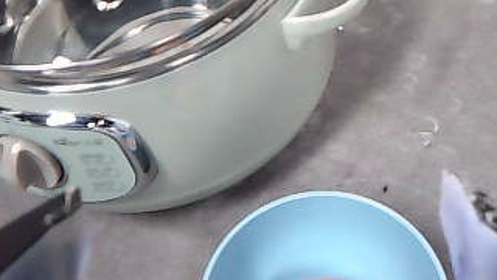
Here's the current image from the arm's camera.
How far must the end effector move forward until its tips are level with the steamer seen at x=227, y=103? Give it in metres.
0.218 metres

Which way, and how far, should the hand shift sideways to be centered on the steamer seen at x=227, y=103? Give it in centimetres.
2.2 centimetres left

